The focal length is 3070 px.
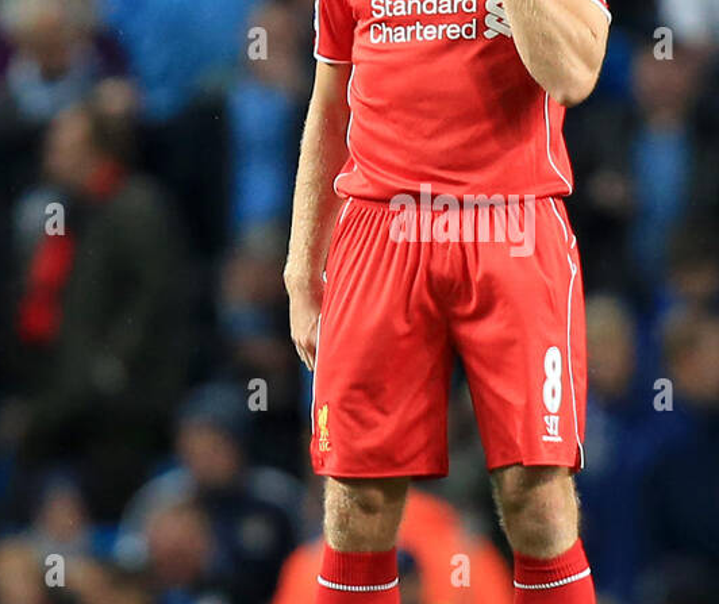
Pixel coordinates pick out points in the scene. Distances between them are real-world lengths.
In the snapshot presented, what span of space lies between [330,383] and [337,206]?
1.65ft

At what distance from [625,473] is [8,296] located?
243 cm

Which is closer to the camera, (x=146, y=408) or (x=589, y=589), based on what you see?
(x=589, y=589)

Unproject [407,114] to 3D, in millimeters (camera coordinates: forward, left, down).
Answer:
(6365, -99, -389)

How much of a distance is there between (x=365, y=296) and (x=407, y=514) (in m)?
3.89

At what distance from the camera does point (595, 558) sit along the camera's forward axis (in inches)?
413

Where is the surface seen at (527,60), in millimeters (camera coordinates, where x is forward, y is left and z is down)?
(6142, -337, -485)

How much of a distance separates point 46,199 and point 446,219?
520 centimetres

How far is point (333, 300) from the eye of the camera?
21.2 ft

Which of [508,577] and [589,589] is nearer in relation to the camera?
[589,589]

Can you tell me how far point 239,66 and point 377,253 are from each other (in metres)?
5.26

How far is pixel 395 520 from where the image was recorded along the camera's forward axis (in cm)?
647

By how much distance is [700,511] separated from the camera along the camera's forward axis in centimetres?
1056

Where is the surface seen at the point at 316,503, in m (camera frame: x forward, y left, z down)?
(10.63, 0.15, 0.70)

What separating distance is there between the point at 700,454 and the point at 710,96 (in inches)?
57.6

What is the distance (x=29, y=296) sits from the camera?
1136 cm

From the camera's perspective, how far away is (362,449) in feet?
20.8

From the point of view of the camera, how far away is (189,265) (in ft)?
36.8

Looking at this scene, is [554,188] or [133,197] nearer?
[554,188]

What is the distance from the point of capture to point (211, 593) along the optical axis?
10.3m

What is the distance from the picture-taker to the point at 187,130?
11407mm
